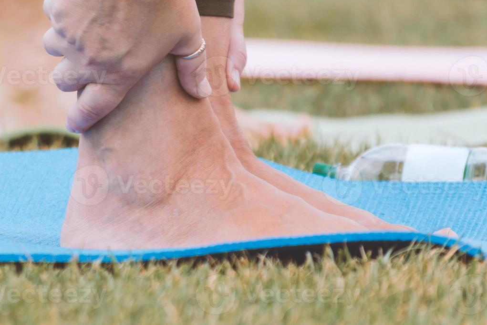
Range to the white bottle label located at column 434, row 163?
About 100.1 centimetres
